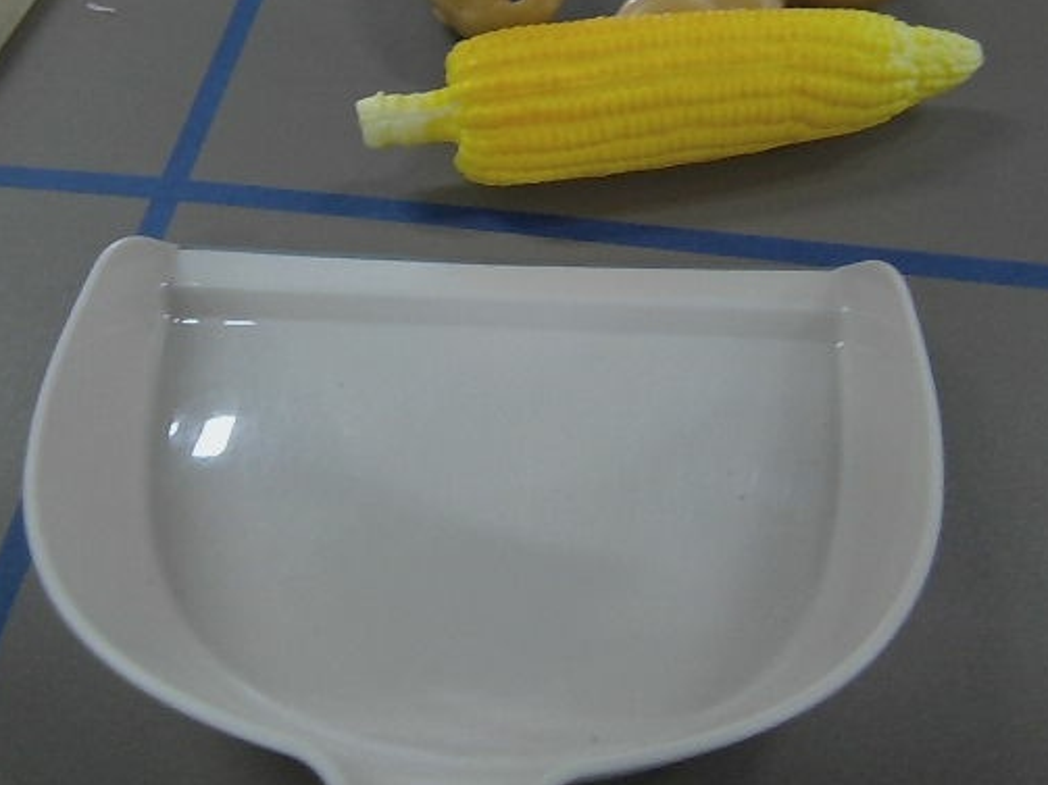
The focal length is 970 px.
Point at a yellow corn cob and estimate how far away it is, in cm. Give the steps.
Pixel: (646, 92)
Edge pixels: (360, 123), (979, 53)
Size in the image = √((979 - 360)² + (123 - 53)²) = 623 px
True size ≈ 20.9 cm
Distance from the camera = focal length × true size / size in the image = 970 × 20.9 / 623 = 32.5 cm
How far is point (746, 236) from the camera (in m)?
0.321
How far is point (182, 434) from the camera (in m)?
0.288
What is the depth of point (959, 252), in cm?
31.3
